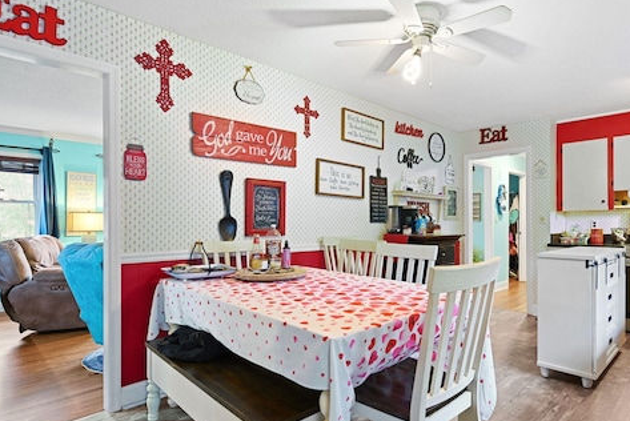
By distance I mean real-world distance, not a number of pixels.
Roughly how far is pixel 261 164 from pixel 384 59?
50.6 inches

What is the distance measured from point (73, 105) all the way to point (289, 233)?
3.05 m

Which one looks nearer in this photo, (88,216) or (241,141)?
(241,141)

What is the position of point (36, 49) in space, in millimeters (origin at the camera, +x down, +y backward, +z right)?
(-865, -2261, -1490)

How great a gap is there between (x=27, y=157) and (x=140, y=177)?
424 centimetres

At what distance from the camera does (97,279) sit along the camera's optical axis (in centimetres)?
284

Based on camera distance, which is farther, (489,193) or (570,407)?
(489,193)

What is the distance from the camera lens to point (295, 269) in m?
2.45

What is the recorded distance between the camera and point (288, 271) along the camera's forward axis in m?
2.38

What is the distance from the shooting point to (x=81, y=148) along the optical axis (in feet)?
20.2

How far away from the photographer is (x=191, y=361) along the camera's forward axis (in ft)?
6.22

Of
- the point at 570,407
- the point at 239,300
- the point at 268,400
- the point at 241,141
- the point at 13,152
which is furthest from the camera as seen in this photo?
the point at 13,152

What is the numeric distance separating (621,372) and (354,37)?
3.18 meters

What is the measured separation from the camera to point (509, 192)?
711 cm

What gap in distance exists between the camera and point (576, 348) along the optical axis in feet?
7.80

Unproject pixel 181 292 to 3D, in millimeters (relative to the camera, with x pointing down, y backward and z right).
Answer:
(457, -2153, -722)

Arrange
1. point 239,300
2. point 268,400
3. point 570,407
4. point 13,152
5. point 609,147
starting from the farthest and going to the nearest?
point 13,152
point 609,147
point 570,407
point 239,300
point 268,400

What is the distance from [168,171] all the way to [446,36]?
6.65 feet

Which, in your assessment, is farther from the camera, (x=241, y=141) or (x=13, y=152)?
(x=13, y=152)

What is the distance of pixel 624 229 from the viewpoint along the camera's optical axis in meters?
3.90

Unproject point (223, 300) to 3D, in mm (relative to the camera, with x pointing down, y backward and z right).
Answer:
(406, -1722, -402)

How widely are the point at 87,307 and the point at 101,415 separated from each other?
3.03 ft

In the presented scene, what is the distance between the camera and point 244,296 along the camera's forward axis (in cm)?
178
